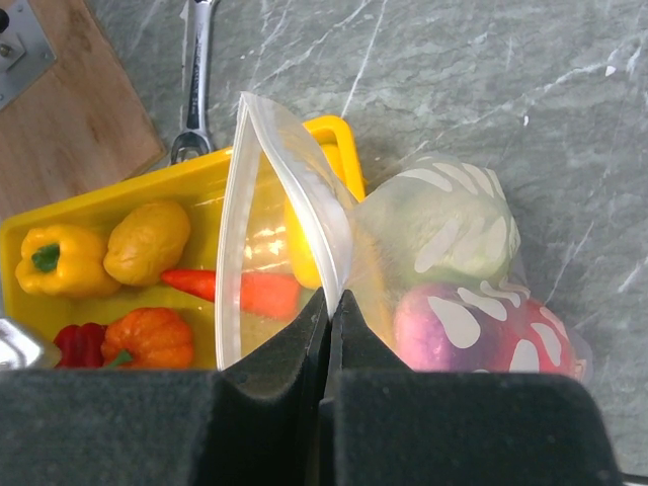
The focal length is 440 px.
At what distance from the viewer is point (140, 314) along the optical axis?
41.1cm

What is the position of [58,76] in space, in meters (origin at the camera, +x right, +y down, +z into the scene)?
(-0.298, -0.187, 0.508)

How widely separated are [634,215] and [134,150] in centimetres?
46.8

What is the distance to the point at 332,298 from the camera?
128 millimetres

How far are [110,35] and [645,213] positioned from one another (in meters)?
0.562

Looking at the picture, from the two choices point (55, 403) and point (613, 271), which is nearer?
point (55, 403)

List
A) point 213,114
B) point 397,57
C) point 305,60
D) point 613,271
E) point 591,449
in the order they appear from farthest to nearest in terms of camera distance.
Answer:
1. point 213,114
2. point 305,60
3. point 397,57
4. point 613,271
5. point 591,449

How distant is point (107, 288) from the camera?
441 millimetres

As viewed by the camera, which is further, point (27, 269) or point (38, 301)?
point (38, 301)

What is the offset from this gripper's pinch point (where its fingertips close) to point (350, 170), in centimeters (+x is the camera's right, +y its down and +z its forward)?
(1.7, -7.4, 19.0)

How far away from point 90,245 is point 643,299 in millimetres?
473

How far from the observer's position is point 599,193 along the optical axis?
33.6cm

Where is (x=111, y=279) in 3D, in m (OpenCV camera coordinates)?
(-0.205, 0.036, 0.438)

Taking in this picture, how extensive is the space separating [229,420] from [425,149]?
371mm

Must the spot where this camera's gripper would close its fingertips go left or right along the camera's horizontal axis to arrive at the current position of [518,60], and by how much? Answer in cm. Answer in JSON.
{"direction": "right", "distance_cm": 16.2}

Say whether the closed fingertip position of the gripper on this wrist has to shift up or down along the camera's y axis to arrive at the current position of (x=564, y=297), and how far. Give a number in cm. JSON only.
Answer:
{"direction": "down", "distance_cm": 2.6}

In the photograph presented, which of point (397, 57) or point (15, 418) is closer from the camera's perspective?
point (15, 418)

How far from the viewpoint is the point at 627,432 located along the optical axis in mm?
321

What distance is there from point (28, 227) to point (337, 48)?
348 millimetres

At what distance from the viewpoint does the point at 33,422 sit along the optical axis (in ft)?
0.105

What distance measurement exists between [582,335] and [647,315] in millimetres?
49

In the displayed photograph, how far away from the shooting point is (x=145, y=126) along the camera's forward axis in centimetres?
46.6

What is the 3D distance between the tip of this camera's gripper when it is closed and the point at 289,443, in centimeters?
9.6

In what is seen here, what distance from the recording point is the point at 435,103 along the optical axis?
382 mm

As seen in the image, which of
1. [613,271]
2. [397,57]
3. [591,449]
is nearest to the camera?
[591,449]

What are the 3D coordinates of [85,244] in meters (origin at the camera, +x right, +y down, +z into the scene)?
(-0.217, 0.001, 0.413)

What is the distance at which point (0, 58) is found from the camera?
522 mm
